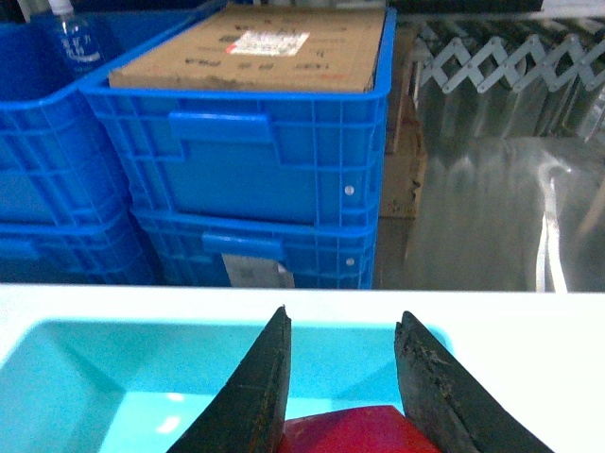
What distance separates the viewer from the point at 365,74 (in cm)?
40.4

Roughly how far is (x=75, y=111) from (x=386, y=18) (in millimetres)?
476

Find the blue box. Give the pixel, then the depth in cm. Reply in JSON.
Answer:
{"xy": [84, 377], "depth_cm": 32.8}

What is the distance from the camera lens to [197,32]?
0.562 m

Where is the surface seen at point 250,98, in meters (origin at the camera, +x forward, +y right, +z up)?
(0.353, -0.054, 0.129)

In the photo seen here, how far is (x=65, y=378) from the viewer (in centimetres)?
31.2

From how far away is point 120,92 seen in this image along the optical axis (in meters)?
0.374

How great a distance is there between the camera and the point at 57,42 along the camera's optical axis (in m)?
0.706

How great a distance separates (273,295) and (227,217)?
115mm

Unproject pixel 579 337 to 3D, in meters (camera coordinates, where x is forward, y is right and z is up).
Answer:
(0.380, 0.275, -0.103)

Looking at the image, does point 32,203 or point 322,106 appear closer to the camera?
point 322,106

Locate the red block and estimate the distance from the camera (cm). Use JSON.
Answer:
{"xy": [349, 432], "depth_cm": 7.7}

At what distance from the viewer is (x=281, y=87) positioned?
1.270 feet

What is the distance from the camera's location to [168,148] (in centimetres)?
41.1

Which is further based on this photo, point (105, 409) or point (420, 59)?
point (420, 59)

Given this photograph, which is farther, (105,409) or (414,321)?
(105,409)

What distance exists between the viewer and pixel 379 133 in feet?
1.269

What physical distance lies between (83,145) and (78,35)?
343 millimetres

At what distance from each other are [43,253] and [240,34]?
41.1cm
